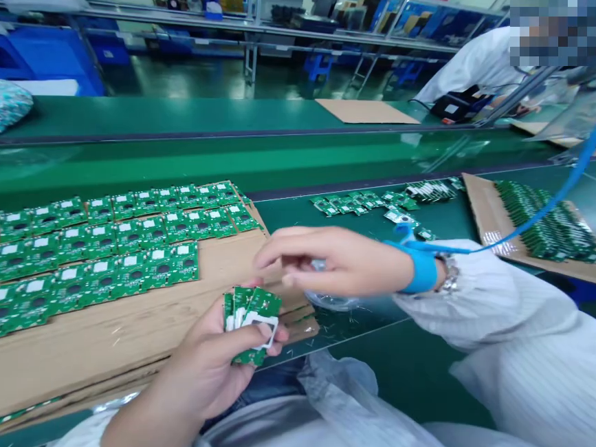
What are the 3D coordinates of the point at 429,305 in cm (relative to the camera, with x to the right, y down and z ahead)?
(11.0, 9.3, 20.2)

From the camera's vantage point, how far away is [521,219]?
2.028 feet

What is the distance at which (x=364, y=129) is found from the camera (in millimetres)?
878

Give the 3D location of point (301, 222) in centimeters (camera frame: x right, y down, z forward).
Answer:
(0.3, -0.4, 45.0)

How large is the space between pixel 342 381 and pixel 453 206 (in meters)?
0.567

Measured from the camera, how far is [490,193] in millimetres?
683

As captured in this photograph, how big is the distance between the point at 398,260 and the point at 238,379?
0.172 metres

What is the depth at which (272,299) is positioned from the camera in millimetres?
190

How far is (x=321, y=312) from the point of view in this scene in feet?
1.089

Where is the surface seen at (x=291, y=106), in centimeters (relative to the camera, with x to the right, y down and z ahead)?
(-16.4, -297.2, 429.5)

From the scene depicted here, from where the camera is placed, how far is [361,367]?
0.360 m

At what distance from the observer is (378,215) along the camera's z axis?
51.6 centimetres

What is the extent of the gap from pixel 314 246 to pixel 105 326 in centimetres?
24.4

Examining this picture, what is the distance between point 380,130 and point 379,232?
2.124 ft

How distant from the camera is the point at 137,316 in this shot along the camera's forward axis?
0.677ft

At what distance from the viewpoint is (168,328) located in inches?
8.07
